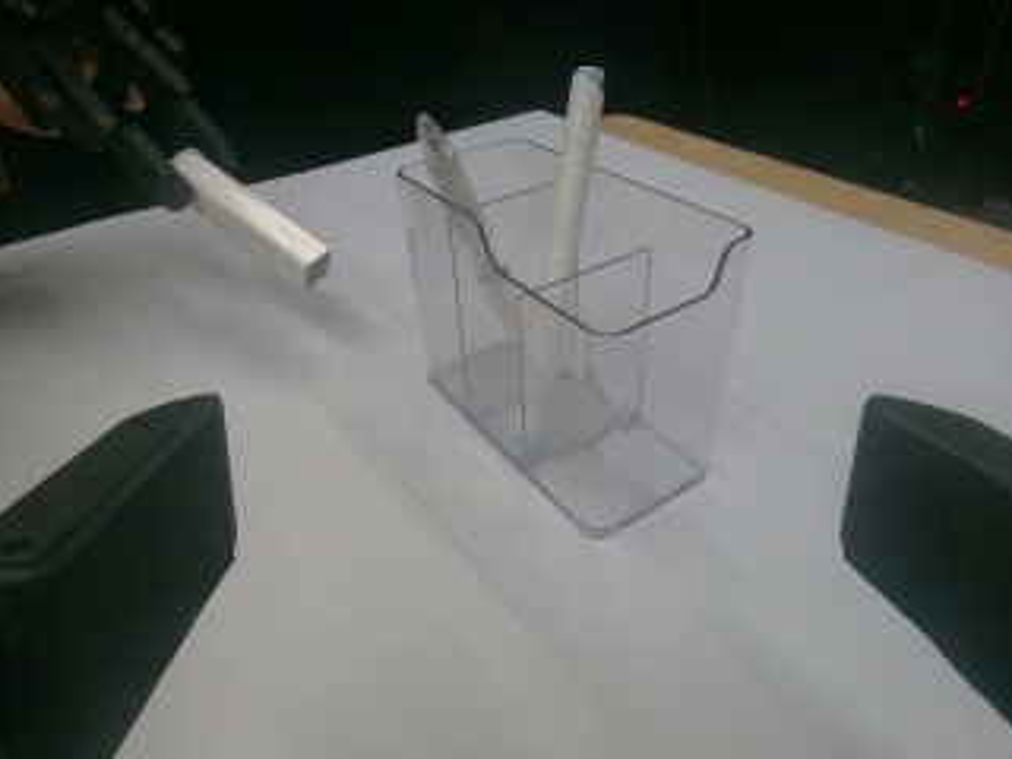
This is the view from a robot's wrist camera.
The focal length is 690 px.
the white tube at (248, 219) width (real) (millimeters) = 25
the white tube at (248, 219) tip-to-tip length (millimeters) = 89
